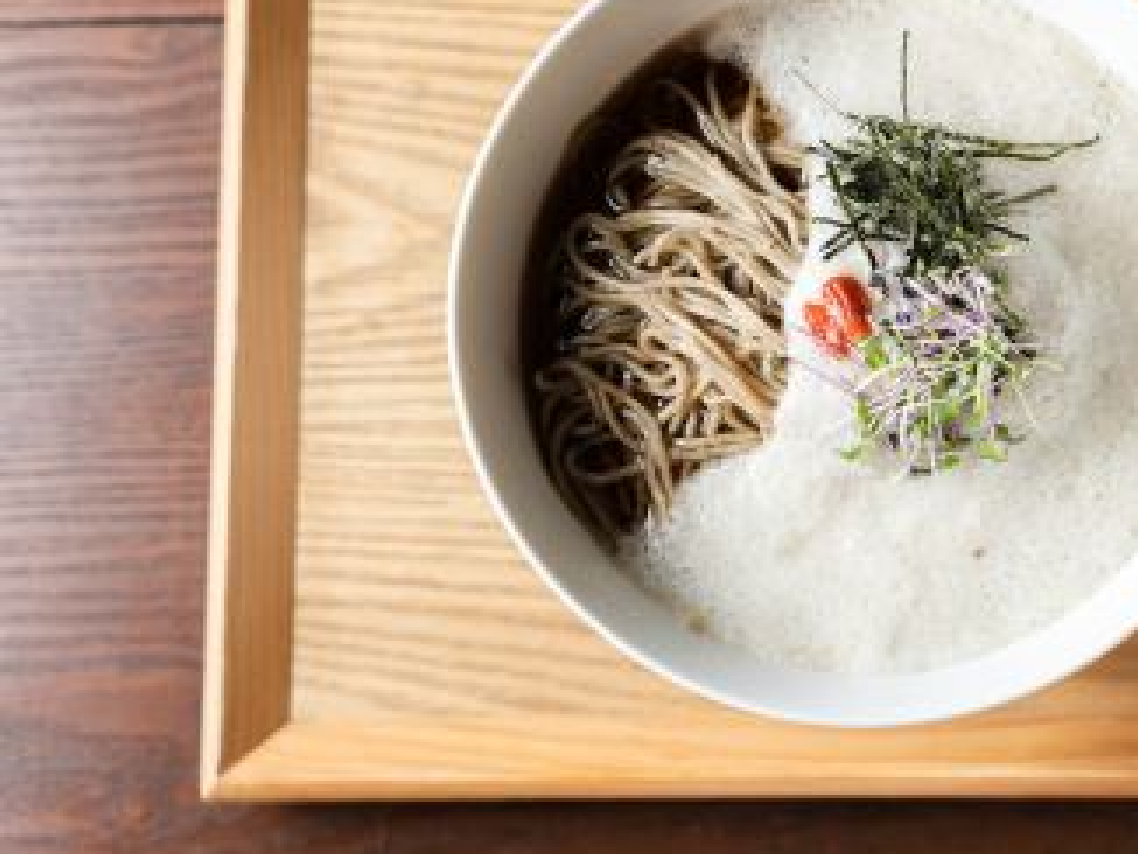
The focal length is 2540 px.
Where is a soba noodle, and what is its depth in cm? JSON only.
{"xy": [674, 299], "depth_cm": 60.2}
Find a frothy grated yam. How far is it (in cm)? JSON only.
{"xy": [1076, 302], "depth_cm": 58.8}
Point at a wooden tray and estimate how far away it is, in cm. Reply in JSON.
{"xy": [540, 698], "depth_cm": 61.2}
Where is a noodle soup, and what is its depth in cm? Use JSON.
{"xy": [873, 327], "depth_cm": 58.1}
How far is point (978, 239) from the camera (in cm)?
57.8
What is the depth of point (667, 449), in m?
0.597
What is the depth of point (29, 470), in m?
0.651
